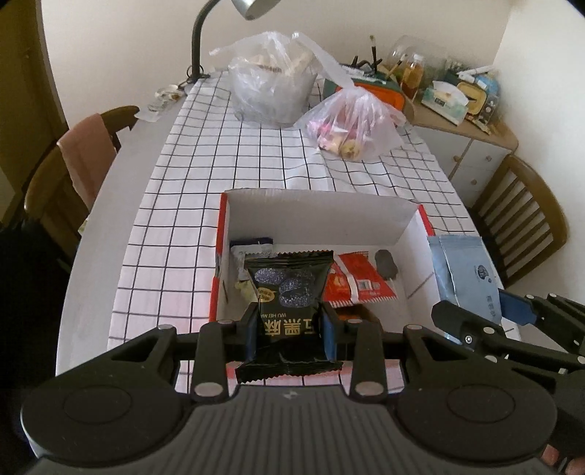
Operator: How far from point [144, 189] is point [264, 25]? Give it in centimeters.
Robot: approximately 66.6 centimetres
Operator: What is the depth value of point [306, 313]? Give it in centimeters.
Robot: approximately 13.1 centimetres
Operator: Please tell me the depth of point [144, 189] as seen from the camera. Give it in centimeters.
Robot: approximately 45.2 centimetres
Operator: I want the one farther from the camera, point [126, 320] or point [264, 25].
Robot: point [264, 25]
